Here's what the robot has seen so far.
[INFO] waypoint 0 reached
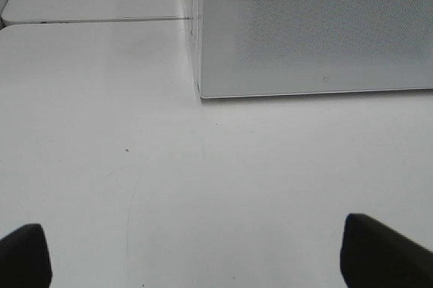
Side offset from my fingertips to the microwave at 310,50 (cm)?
Roughly 15.5 centimetres right.
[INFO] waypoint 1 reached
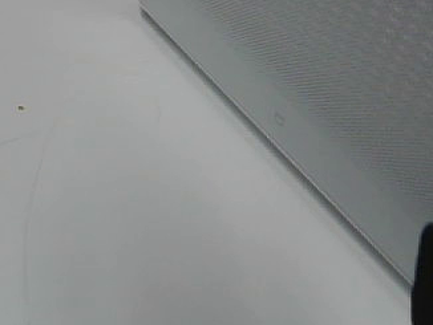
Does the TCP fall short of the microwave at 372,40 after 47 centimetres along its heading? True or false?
False.
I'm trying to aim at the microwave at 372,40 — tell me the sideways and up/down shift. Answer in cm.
Move the gripper 10.7 centimetres right and 0.0 centimetres up.
